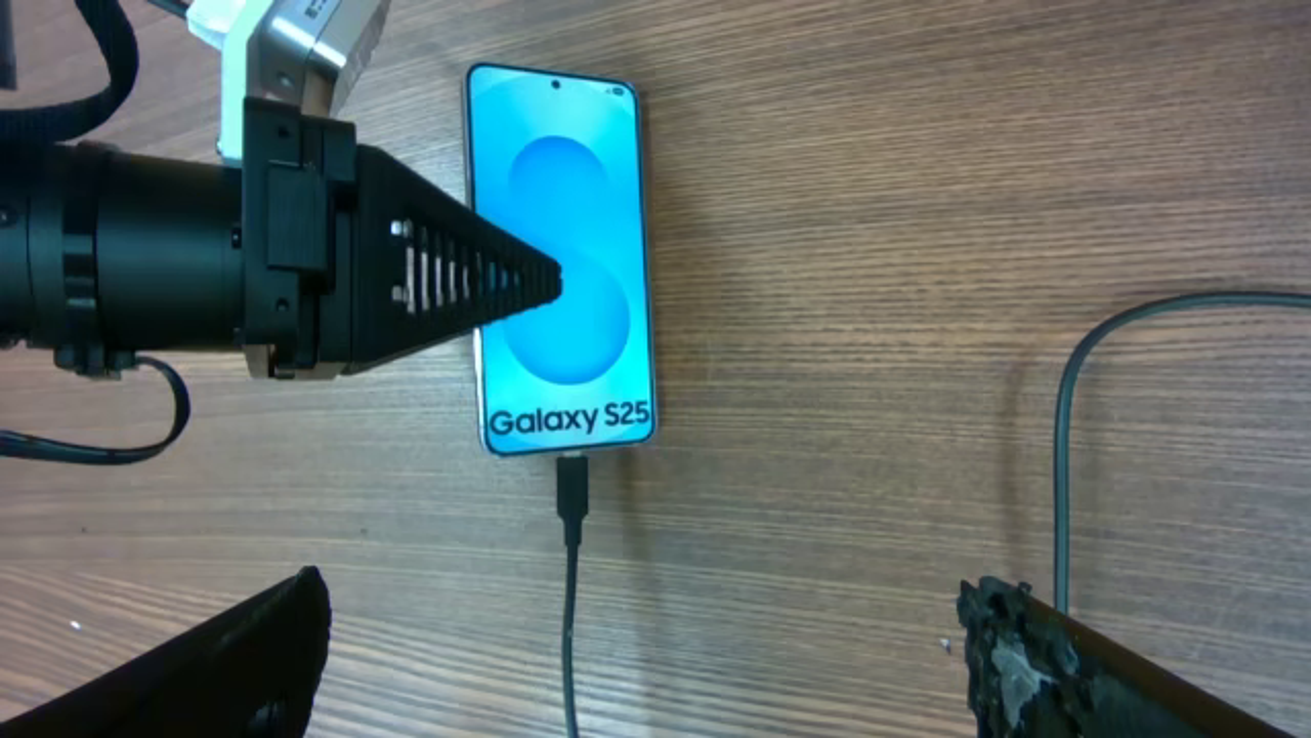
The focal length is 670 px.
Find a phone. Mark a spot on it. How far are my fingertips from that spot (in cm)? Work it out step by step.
Where the fingertips would meet: at (647, 611), depth: about 9.5 cm
Phone: at (554, 121), depth: about 25.6 cm
Forward = object depth - fingertip depth = 25.6 - 9.5 = 16.1 cm
Right of the fingertips: about -3.6 cm
Down from the fingertips: about -13.0 cm
Total distance = sqrt(forward^2 + right^2 + down^2) = sqrt(16.1^2 + (-3.6)^2 + (-13.0)^2) = 21.0 cm
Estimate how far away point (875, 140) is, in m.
0.243
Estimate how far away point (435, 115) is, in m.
0.311
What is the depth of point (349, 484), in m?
0.331
